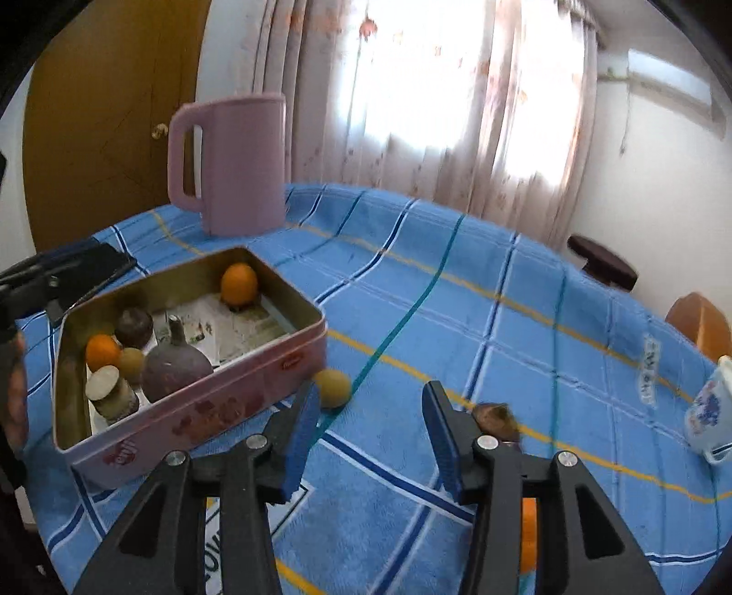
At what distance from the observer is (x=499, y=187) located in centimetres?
136.0

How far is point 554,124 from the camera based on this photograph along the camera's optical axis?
1251 millimetres

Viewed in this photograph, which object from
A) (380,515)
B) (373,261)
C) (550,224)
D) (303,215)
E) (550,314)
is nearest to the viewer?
(380,515)

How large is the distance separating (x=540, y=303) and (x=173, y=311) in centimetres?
39.4

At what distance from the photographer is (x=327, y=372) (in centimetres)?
17.5

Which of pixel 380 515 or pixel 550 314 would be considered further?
pixel 550 314

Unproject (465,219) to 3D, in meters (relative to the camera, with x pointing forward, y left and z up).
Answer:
(0.355, -0.133, 0.132)

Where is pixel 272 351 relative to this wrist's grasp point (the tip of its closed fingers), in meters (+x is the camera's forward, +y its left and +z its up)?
(0.022, 0.055, 0.016)

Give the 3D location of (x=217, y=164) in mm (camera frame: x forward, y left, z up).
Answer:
(309, 210, 210)

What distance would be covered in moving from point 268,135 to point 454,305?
331 mm

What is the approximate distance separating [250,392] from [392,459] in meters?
0.09

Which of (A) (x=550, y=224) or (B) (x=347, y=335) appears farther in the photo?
(A) (x=550, y=224)

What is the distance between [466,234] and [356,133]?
818 mm

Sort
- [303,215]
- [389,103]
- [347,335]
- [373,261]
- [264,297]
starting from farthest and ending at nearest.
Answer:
[389,103]
[303,215]
[373,261]
[264,297]
[347,335]

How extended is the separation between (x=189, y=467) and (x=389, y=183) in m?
1.25

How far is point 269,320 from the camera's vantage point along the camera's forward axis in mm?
235

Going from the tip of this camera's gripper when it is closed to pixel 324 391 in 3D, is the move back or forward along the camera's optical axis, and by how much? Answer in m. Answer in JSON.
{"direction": "forward", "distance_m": 0.040}

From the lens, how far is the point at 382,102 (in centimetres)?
86.2

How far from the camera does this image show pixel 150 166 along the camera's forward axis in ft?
2.21

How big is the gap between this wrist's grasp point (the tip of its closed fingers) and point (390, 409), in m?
0.06

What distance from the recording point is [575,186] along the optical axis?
1.58 m

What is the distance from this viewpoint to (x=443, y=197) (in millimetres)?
1275

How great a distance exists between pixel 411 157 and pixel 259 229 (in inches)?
37.48

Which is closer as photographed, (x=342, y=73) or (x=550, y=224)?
(x=342, y=73)

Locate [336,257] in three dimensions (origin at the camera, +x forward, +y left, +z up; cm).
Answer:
(34.2, 4.1, 7.1)

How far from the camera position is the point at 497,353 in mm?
234

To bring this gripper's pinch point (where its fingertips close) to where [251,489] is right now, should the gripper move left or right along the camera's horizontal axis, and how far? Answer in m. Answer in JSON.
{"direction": "left", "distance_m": 0.030}
